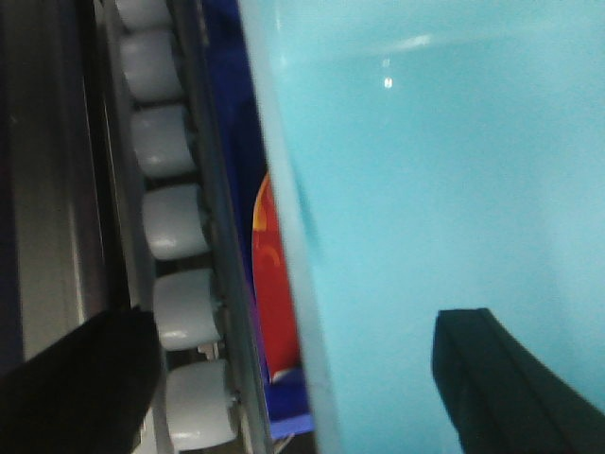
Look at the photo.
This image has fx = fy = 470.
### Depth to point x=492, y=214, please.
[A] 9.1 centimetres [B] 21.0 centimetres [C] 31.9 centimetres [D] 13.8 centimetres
B

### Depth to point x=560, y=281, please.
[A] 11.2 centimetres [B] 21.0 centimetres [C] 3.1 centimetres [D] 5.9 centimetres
B

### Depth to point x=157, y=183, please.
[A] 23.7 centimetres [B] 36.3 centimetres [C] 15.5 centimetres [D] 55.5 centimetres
A

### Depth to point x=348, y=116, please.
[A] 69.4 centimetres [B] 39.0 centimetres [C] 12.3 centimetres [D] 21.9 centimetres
D

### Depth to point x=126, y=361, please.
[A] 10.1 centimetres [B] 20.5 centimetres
A

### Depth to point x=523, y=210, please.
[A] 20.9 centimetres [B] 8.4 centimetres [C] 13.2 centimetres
A

